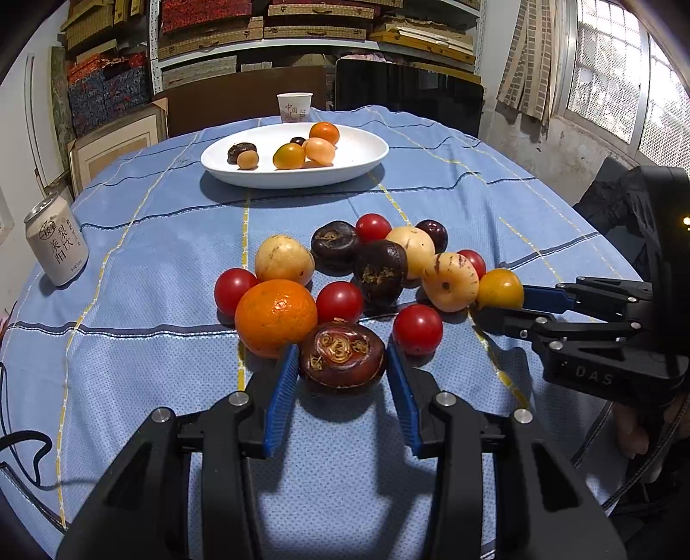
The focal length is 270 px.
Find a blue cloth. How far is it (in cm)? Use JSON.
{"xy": [129, 344], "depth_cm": 13.9}
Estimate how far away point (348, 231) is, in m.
0.200
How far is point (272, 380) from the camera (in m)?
0.087
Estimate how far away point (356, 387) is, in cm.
10.8
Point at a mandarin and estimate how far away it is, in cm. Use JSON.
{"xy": [276, 316], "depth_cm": 12.6}
